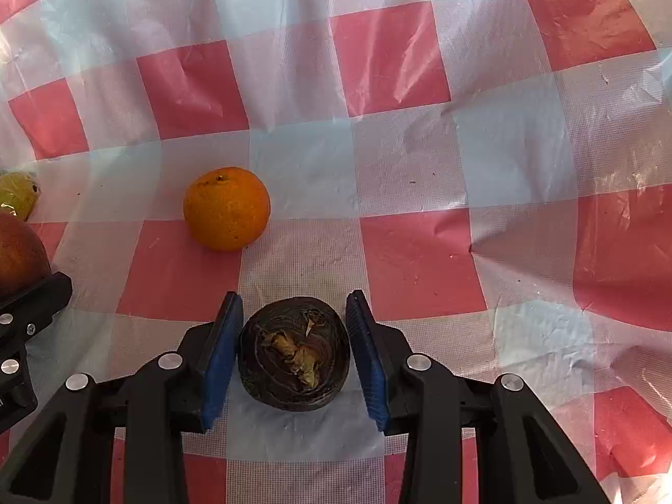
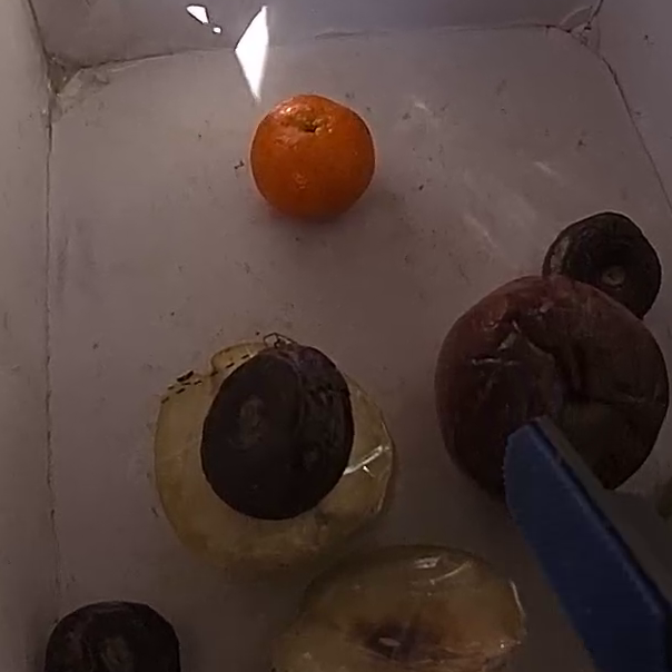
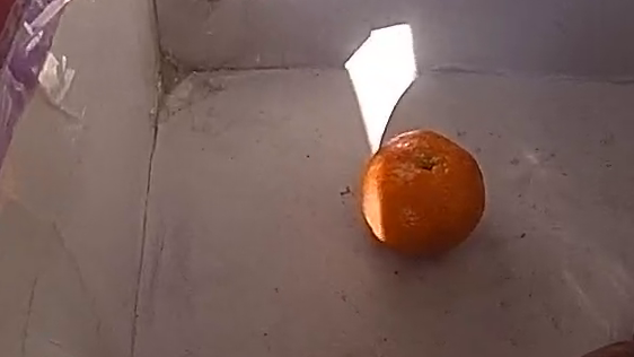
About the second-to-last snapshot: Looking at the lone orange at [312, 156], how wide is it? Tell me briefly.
Around 0.042m, I'd say.
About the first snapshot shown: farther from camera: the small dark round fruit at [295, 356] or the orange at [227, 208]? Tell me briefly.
The orange is the farther one.
